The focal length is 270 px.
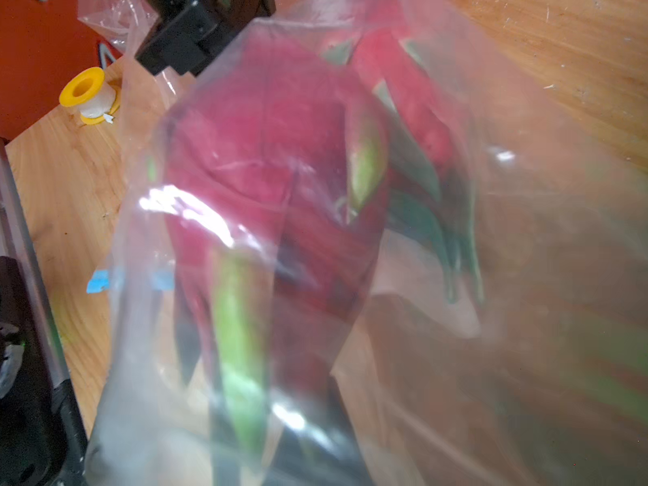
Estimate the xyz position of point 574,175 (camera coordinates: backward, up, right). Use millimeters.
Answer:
(-187, 43, 170)

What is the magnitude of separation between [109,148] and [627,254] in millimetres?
450

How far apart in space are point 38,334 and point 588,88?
481 millimetres

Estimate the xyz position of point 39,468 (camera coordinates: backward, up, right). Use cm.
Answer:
(-17.9, -14.0, -18.9)

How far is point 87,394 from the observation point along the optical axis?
0.198 metres

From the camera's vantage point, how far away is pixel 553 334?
15.7 centimetres

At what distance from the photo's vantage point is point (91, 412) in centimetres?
19.3

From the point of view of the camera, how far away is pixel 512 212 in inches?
7.29

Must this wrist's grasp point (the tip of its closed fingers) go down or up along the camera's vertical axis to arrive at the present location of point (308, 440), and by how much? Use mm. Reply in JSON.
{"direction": "down", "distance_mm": 51}

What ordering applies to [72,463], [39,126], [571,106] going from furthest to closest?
[39,126] → [571,106] → [72,463]

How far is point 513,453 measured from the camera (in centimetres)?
14.2

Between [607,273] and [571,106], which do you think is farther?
[571,106]

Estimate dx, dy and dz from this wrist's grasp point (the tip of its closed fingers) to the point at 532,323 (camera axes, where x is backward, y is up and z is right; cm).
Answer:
(-6.5, 0.5, 12.2)

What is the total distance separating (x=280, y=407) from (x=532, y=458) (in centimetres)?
13.0

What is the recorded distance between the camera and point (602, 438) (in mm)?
139

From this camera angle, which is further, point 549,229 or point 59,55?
point 59,55

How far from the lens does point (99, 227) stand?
0.836 ft

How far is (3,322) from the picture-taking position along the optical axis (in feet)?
0.725

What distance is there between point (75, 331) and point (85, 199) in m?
0.127

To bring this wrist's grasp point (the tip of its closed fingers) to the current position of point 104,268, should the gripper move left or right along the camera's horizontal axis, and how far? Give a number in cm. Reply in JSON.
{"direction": "left", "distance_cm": 19.2}

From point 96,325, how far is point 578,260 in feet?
1.136

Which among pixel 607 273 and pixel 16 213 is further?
pixel 16 213

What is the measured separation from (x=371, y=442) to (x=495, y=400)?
7.1 centimetres

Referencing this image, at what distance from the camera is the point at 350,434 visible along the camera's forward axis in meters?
0.070

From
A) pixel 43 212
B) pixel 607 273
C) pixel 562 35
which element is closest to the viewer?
pixel 607 273

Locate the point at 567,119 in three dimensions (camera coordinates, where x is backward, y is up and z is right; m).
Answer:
(-0.202, 0.085, 0.180)

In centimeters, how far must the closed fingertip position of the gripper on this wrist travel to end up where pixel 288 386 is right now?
6.5
